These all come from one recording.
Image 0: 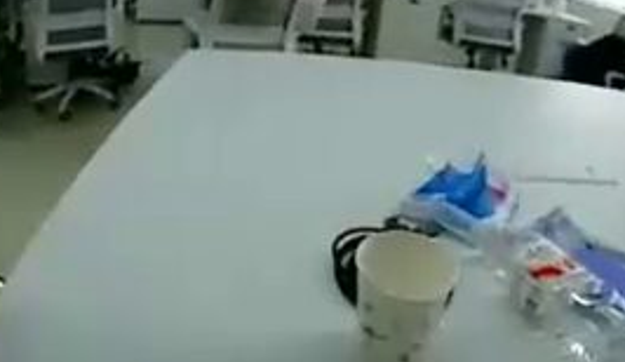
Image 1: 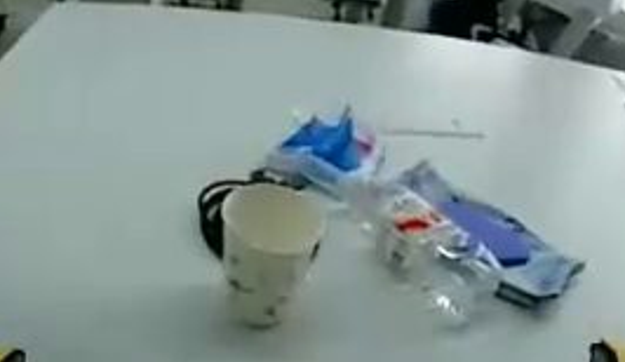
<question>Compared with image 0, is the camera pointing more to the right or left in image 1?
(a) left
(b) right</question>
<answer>(b)</answer>
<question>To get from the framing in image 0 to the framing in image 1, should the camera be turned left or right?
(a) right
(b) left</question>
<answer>(a)</answer>
